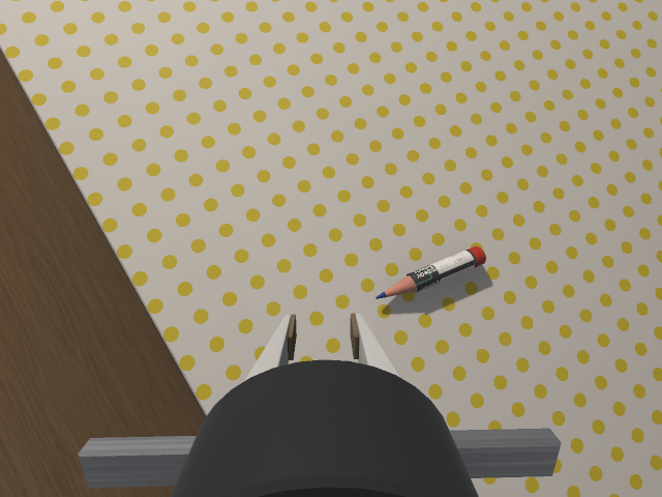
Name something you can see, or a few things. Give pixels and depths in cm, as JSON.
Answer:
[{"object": "marker", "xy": [438, 272], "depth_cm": 26.0}]

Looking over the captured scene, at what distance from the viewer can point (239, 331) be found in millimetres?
253

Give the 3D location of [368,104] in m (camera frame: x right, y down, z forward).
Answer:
(0.034, -0.131, 0.298)

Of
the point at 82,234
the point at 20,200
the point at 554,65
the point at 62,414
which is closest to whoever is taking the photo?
the point at 554,65

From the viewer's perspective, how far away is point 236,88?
11.35 inches

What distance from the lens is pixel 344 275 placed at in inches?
10.59

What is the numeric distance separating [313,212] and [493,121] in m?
0.19

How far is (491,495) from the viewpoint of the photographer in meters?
0.25

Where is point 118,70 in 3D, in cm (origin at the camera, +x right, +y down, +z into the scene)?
(-18.1, -15.1, 28.0)

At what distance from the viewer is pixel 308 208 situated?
276 mm

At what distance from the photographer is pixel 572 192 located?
11.95 inches

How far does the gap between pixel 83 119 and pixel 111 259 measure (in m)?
0.89

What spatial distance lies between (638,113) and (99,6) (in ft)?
1.69

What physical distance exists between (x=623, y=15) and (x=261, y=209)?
0.43 meters

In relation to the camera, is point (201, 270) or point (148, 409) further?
point (148, 409)

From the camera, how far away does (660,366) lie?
0.28 m

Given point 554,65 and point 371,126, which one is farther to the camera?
point 554,65

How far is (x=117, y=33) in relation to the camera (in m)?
0.29
